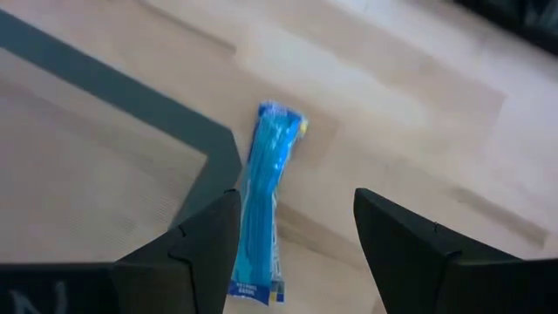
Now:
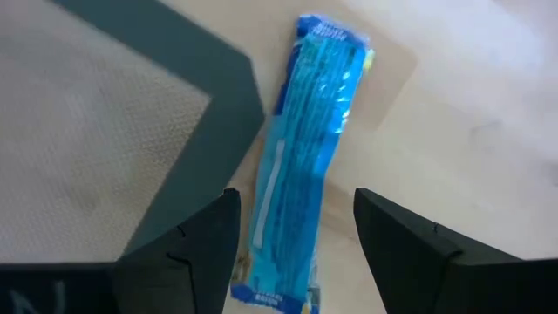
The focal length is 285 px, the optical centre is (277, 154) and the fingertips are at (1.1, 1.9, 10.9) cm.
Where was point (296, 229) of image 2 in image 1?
[258, 229]
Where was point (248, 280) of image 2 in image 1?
[232, 275]
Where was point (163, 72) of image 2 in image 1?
[175, 141]
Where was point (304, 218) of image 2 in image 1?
[262, 222]
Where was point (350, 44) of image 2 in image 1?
[288, 116]
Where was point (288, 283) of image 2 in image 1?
[258, 273]
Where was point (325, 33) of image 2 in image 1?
[273, 112]
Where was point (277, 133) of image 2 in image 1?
[248, 173]
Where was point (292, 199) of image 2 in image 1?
[255, 211]
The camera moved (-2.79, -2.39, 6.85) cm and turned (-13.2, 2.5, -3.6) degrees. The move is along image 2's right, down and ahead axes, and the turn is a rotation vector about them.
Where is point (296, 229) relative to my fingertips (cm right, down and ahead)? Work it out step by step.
Same point in image 1: (258, 229)
Lens distortion: small
Corrected for the turn = (258, 229) rotated by (13.2, -2.5, 3.6) degrees = (244, 160)
Disparity in y = 160 - 229 = -69 px
Pixels from centre = 160 - 154 = 6 px
Depth = (focal length * move down - pixels from centre * move ahead) / disparity = (285 * (-2.39) - 6 * 6.85) / (-69) = (-681.15 - 41.1) / (-69) = -722.25 / (-69) = 10.5 cm
Right of the camera = (x - centre x) * depth / focal length = (296 - 277) * 10.5 / 285 = 0.7 cm
Down from the camera = (y - centre y) * depth / focal length = (229 - 154) * 10.5 / 285 = 2.8 cm
From the fingertips = (right, down, depth) - fingertips = (0.7, 2.8, 10.5) - (1.1, 1.9, 10.9) = (-0.4, 0.9, -0.4) cm
Between the fingers? yes
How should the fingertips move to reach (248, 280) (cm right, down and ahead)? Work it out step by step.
Same point in image 1: (232, 275)
Lens distortion: small
Corrected for the turn = (232, 275) rotated by (13.2, -2.5, 3.6) degrees = (217, 201)
Disparity in y = 201 - 280 = -79 px
Pixels from centre = 201 - 154 = 47 px
Depth = (focal length * move down - pixels from centre * move ahead) / disparity = (285 * (-2.39) - 47 * 6.85) / (-79) = (-681.15 - 321.95) / (-79) = -1003.1 / (-79) = 12.7 cm
Right of the camera = (x - centre x) * depth / focal length = (248 - 277) * 12.7 / 285 = -1.3 cm
Down from the camera = (y - centre y) * depth / focal length = (280 - 154) * 12.7 / 285 = 5.6 cm
From the fingertips = (right, down, depth) - fingertips = (-1.3, 5.6, 12.7) - (1.1, 1.9, 10.9) = (-2.4, 3.7, 1.8) cm
Between the fingers? no
